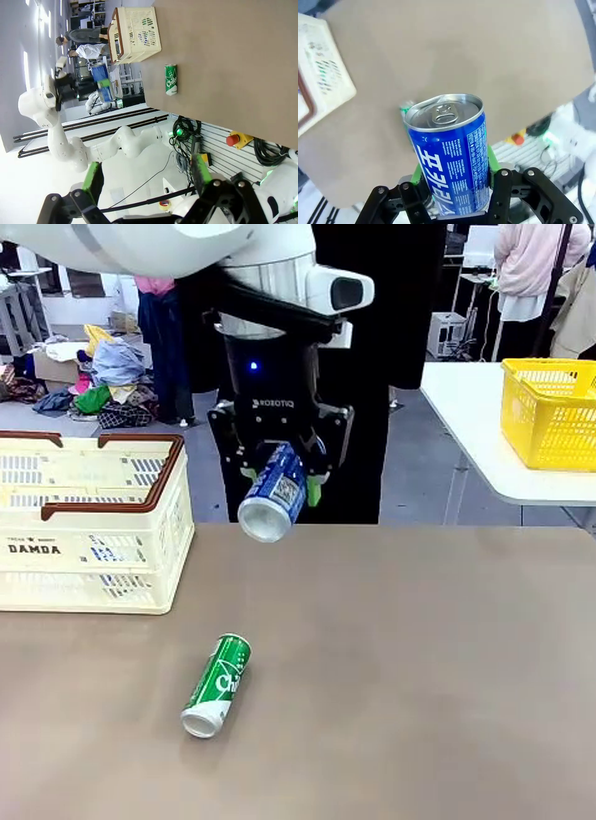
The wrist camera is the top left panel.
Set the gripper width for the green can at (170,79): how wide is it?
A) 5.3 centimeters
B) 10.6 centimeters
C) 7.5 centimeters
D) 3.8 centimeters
A)
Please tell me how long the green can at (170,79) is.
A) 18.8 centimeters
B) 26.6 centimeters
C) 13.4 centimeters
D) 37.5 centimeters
C)
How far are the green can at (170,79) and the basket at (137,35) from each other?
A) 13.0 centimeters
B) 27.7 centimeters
B)
